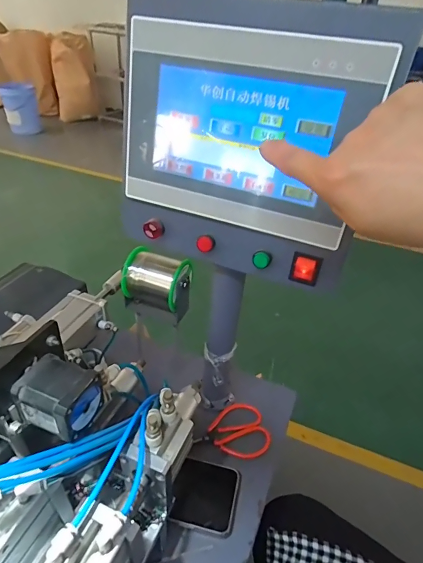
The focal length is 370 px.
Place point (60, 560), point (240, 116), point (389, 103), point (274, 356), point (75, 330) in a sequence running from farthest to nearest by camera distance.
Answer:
point (274, 356)
point (75, 330)
point (240, 116)
point (60, 560)
point (389, 103)

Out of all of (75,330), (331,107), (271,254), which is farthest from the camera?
(75,330)

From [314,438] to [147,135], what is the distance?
118.7cm

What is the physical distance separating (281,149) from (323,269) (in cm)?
12.3

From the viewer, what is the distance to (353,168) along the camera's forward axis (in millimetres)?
207

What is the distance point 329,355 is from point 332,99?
117.1 cm

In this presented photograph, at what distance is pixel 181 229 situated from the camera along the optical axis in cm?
37.4

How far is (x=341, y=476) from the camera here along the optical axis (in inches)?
46.62

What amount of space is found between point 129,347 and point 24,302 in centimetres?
17.5

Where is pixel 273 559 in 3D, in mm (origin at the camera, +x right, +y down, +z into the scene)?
(82, 371, 478)

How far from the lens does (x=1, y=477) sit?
213mm

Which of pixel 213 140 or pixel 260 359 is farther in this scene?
pixel 260 359

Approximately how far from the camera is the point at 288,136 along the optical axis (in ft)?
0.982

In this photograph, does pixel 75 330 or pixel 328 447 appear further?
pixel 328 447

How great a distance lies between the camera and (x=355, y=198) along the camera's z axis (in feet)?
0.687

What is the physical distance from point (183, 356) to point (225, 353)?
0.151 m

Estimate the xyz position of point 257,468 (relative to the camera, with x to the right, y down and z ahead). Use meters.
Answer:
(0.059, 0.239, 0.463)

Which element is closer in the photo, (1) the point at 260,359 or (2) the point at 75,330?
(2) the point at 75,330

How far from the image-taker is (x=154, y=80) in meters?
0.323

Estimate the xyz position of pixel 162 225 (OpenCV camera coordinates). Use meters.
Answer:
(-0.049, -0.056, 0.380)

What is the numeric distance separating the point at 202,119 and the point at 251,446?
0.400 m

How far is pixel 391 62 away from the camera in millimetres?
256

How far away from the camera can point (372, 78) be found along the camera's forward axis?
0.263 metres
